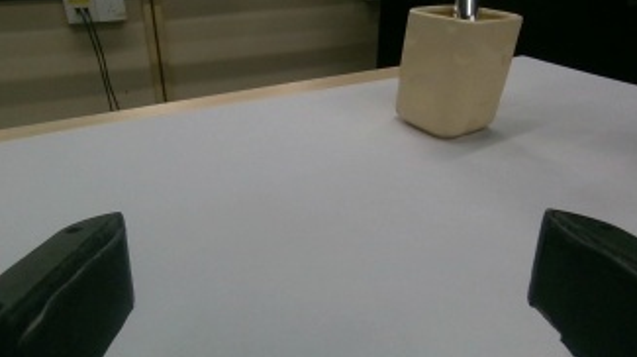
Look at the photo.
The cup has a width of 0.10 m.
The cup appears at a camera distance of 0.36 m.
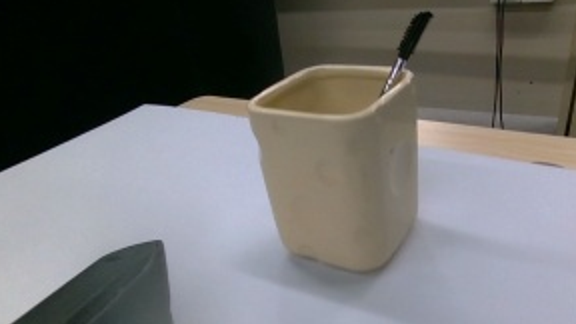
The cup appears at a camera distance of 0.23 m.
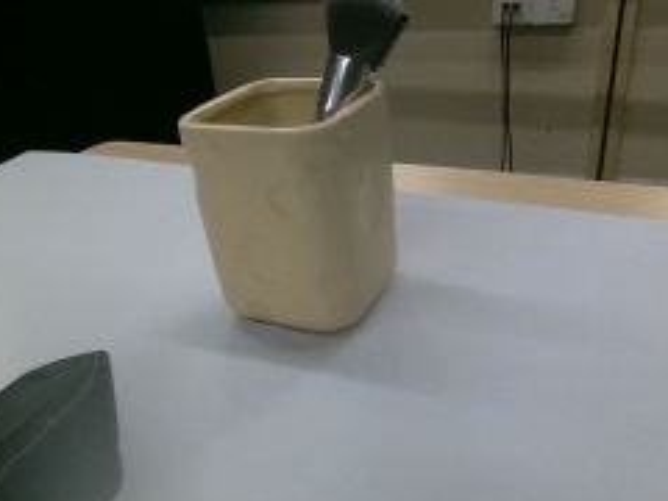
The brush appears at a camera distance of 0.27 m.
